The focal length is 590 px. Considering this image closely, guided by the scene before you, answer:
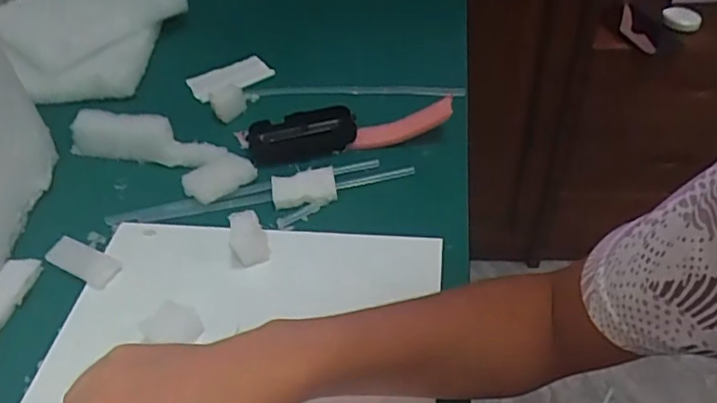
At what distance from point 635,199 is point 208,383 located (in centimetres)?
119.0

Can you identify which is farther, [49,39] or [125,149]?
[49,39]

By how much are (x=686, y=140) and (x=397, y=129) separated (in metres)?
0.811

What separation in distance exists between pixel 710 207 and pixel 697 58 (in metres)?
0.915

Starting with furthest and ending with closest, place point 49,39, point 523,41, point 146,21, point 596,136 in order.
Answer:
point 596,136 > point 523,41 > point 146,21 > point 49,39

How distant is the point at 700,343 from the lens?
1.017ft

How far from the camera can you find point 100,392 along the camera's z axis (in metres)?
0.279

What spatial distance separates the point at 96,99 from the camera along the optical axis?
2.386 feet

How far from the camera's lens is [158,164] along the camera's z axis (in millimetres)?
624

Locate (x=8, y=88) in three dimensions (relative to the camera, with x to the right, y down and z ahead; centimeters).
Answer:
(-33.0, -10.6, 56.1)

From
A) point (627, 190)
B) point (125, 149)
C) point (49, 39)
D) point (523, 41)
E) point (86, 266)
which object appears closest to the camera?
point (86, 266)

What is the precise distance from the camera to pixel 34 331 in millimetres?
486

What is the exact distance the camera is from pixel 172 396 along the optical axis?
27.9 cm

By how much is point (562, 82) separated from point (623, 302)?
81.5 cm

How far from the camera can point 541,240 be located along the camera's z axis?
1.351 m

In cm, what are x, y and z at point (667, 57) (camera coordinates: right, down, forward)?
(53.3, -24.9, 102.5)

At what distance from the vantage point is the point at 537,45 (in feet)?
3.289

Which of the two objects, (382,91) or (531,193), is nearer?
(382,91)

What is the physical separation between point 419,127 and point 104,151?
13.29 inches

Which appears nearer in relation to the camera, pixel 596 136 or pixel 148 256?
pixel 148 256

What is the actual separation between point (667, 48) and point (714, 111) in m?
0.200

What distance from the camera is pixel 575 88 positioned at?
1087 mm

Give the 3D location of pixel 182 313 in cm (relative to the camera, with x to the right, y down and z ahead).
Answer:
(-13.8, 8.7, 46.5)
